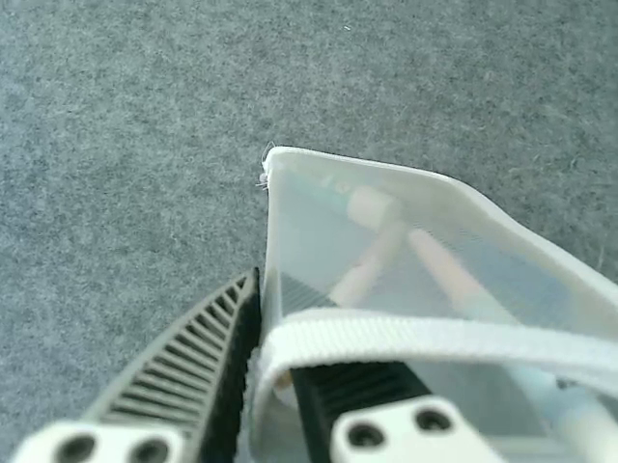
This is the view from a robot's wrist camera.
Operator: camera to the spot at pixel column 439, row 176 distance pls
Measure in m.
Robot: 0.272 m
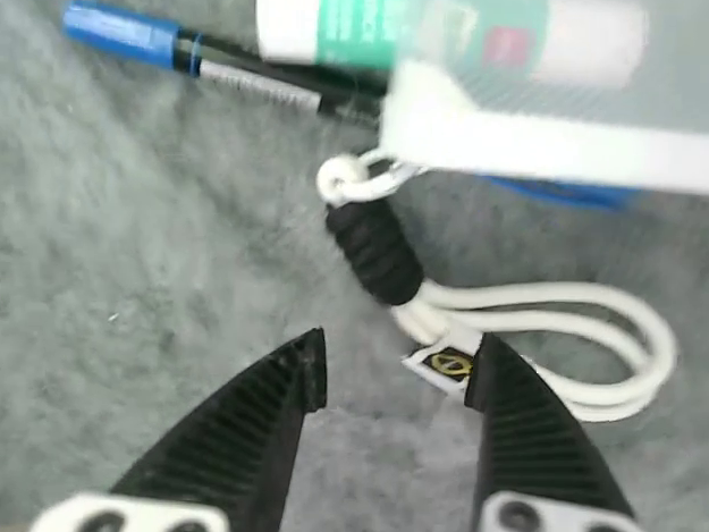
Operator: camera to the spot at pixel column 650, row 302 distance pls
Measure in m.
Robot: 0.154 m
